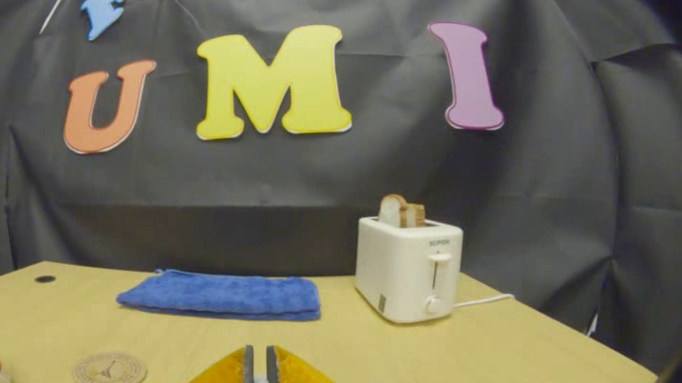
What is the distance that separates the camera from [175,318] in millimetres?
414

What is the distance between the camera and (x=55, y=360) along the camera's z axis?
198 millimetres

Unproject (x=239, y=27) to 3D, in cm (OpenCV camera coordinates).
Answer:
(-23.2, -49.8, 67.4)

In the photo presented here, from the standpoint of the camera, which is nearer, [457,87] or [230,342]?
[230,342]

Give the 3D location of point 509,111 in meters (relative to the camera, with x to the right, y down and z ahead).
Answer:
(0.411, -0.213, 0.632)

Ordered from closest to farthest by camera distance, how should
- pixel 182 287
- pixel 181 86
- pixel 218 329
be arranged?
pixel 218 329, pixel 182 287, pixel 181 86

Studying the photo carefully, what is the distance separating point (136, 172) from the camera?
0.631 metres

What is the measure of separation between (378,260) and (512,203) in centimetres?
38.8

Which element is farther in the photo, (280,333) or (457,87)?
(457,87)

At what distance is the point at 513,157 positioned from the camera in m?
0.646

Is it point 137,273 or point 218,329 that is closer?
point 218,329

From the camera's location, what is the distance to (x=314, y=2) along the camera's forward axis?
0.685 meters

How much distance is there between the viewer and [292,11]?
0.681 m

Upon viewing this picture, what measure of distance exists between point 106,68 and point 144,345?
0.856 meters

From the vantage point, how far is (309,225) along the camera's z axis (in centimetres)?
67.4

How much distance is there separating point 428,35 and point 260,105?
462 millimetres

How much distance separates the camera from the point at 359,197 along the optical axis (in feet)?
2.217

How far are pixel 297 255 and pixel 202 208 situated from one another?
25.2cm

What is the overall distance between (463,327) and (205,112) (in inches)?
29.21

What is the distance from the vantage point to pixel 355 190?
0.675 meters

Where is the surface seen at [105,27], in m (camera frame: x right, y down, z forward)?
(-0.707, -0.648, 0.647)

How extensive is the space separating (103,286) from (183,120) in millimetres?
485

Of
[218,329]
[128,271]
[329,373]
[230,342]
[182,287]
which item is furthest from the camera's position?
[128,271]
